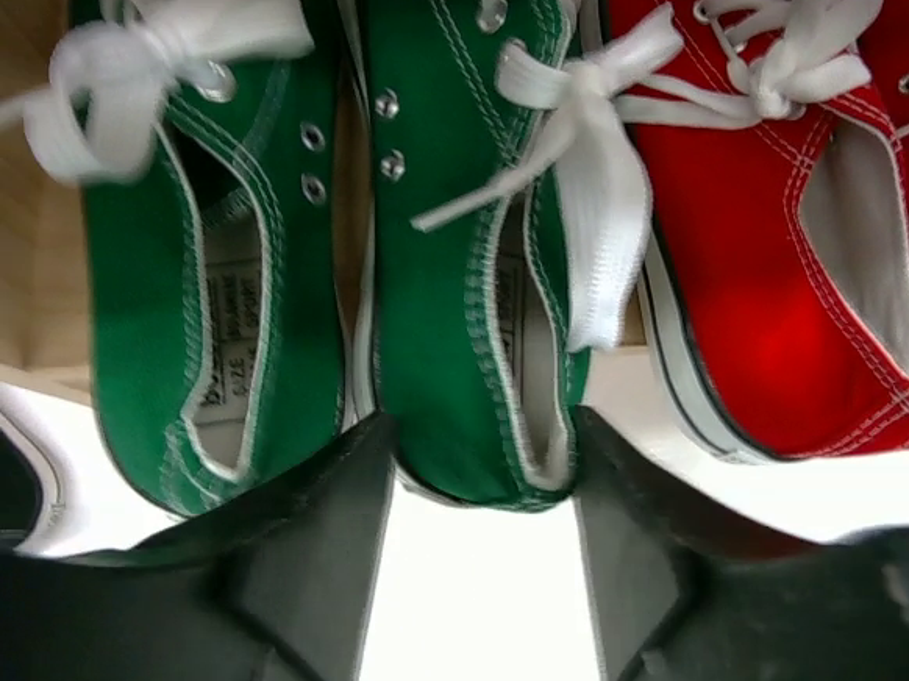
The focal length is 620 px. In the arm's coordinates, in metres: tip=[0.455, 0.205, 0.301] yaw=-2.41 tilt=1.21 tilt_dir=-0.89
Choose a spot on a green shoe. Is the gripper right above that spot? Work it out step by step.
Green shoe: pixel (210, 113)
Going straight down, the gripper lands at: (481, 423)
Offset right in the image ≈ -0.062 m
Offset up in the image ≈ 0.061 m
Image right, in the arm's axes = (cos(yaw), sin(yaw)) = (cos(-2.41), sin(-2.41)) = (-0.744, -0.668)
Image up, in the arm's axes = (-sin(yaw), cos(yaw)) = (0.668, -0.744)
Move = offset right * image right + offset up * image up = -0.062 * (-0.744, -0.668) + 0.061 * (0.668, -0.744) = (0.087, -0.004) m
Goal = tip + move = (0.455, 0.205) + (0.087, -0.004) = (0.542, 0.201) m
Length of the move = sqrt(0.087^2 + (-0.004)^2) = 0.087 m
Lined up (within 0.02 m)? 0.087 >= 0.02, so no
